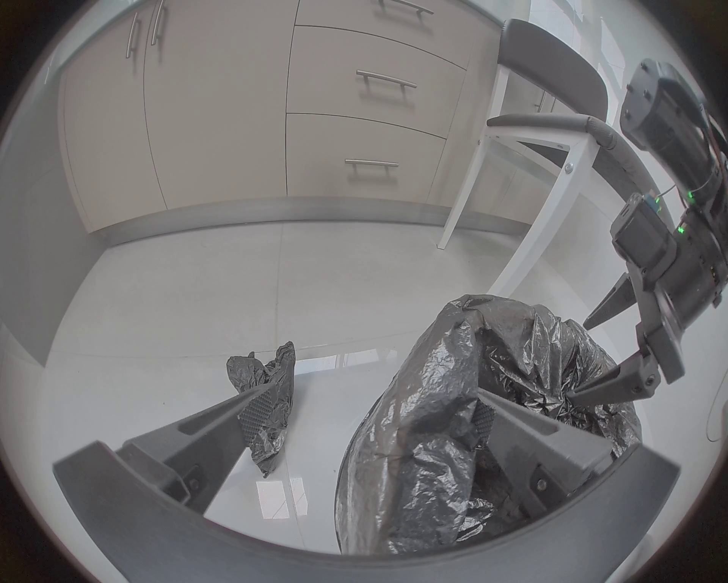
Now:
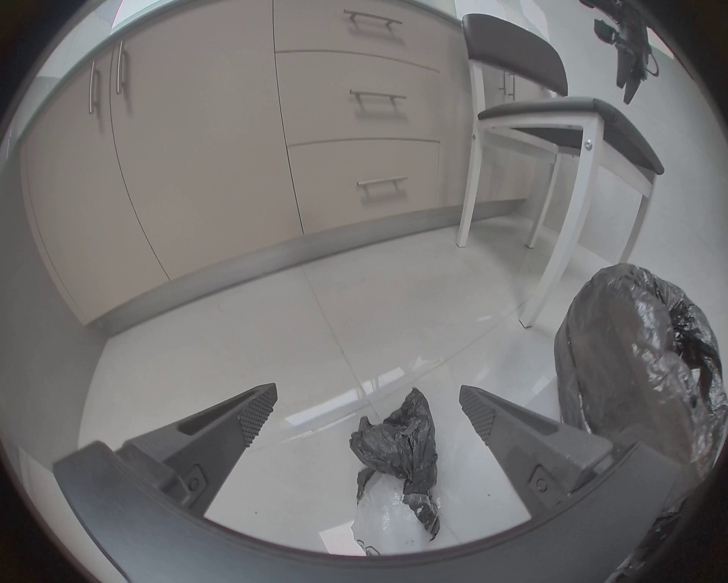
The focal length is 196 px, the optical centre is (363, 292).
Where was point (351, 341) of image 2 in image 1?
[288, 297]
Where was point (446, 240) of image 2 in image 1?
[429, 238]
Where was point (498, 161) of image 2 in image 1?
[512, 177]
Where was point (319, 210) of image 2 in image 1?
[305, 177]
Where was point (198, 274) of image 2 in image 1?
[192, 209]
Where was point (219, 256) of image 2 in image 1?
[210, 197]
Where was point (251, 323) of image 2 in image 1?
[220, 261]
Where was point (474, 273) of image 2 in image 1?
[437, 276]
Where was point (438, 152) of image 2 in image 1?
[442, 150]
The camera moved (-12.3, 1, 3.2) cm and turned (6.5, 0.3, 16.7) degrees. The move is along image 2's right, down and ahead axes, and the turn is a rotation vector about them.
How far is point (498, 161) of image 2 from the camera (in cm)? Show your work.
Match in image 1: (512, 177)
Lens distortion: too large to triangulate
Estimated depth ≈ 63.1 cm
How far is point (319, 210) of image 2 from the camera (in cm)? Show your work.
Match in image 1: (305, 177)
Lens distortion: too large to triangulate
Estimated depth ≈ 47.4 cm
